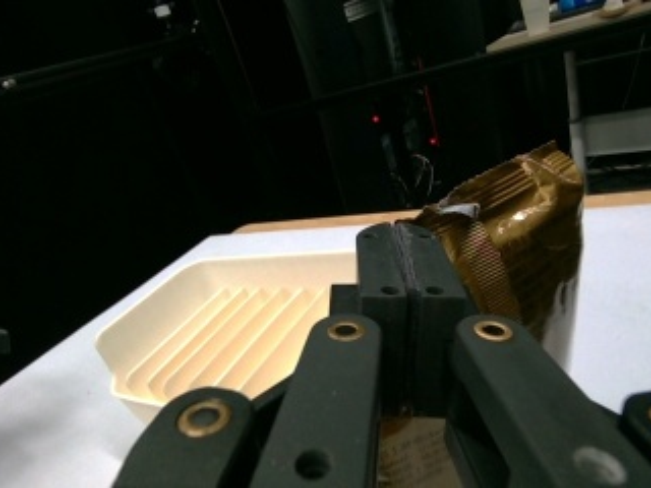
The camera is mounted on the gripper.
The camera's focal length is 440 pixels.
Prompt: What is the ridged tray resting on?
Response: A white-topped table

Prompt: Work out whether the spot at pixel (529, 21) or the spot located at (519, 228) is the more distant one. Use a full sentence.
Response: Between the spot at pixel (529, 21) and the spot located at (519, 228), the greater distance from the camera belongs to the spot at pixel (529, 21).

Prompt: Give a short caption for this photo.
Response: Robot gripper over a cluttered white tabletop

Prompt: camera to the spot at pixel (420, 316) distance pls
Round it. Use a full sentence.
Response: Along the camera's viewing axis, the spot at pixel (420, 316) is 3 in out.

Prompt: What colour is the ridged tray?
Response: Cream

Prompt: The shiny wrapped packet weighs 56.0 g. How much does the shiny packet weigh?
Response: 56.0 g

